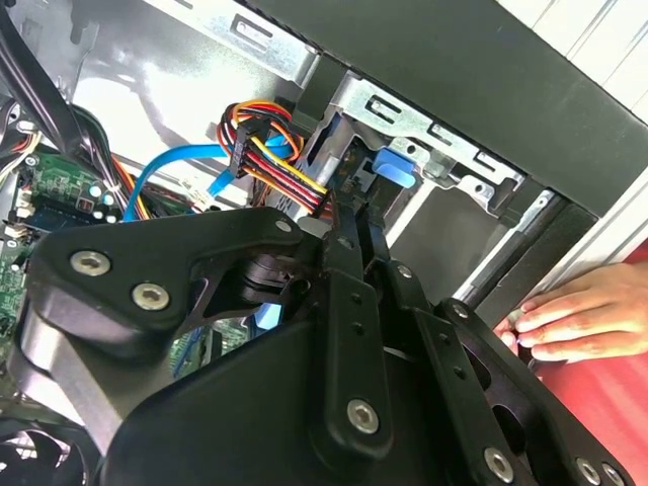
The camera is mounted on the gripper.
The camera is separated from the green circuit board at pixel (56, 192) by 28 cm.
From where the picture was taken, the black case at pixel (456, 51) is about 12 cm away.
Relative to the camera, the point at (295, 434) sits at a depth of 7 cm.
Of the point at (470, 438) and the point at (238, 217), the camera is farther from the point at (238, 217).
From the viewpoint of this photo, the point at (537, 83) is 13 cm away.
